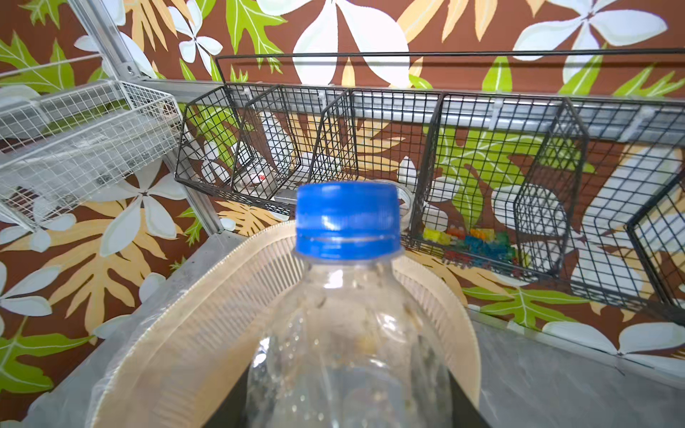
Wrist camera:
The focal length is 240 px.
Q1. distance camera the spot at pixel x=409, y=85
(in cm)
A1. 30.6 cm

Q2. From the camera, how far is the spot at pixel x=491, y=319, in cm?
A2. 49.0 cm

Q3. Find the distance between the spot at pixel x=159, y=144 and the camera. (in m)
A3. 0.431 m

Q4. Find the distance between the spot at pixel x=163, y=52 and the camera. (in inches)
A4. 17.1 in

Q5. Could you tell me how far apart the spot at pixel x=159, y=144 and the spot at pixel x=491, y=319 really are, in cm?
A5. 71.0 cm

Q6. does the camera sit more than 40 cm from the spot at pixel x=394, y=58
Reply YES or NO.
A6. NO

